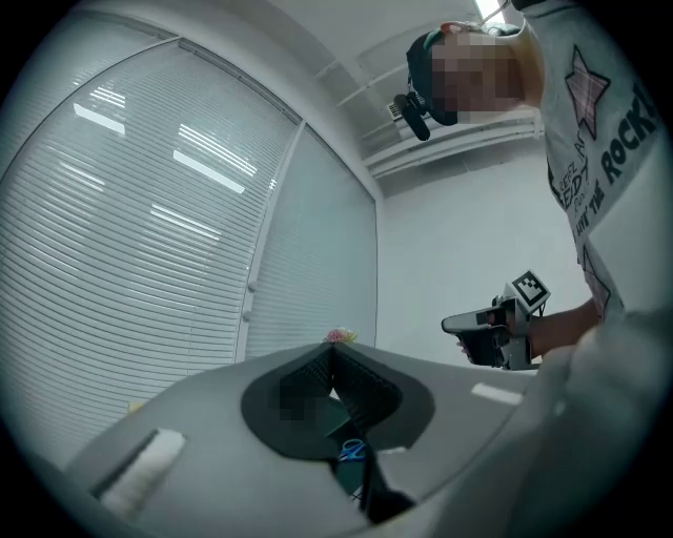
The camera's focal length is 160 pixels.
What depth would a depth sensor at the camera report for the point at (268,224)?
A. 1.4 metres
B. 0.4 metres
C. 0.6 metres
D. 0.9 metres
C

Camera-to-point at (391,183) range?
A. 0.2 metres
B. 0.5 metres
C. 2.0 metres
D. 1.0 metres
C

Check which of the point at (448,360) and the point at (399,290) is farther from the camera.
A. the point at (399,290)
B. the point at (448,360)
A

